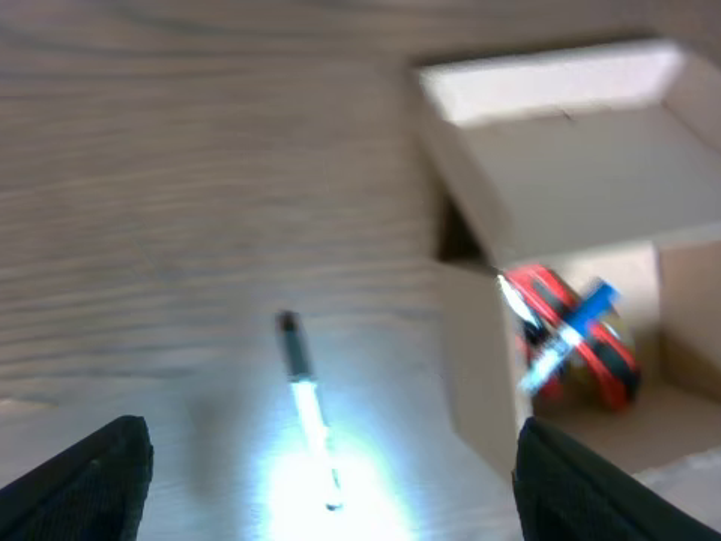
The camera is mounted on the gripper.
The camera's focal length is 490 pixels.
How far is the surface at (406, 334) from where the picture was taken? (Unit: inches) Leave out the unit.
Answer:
14.3
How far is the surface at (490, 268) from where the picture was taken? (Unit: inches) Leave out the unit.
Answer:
11.7
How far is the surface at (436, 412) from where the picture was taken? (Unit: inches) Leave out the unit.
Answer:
14.7
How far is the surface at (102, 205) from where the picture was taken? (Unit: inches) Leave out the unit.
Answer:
12.1
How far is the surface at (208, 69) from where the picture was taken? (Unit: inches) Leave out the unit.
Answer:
12.4
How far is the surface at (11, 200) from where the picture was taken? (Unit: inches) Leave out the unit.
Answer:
11.6
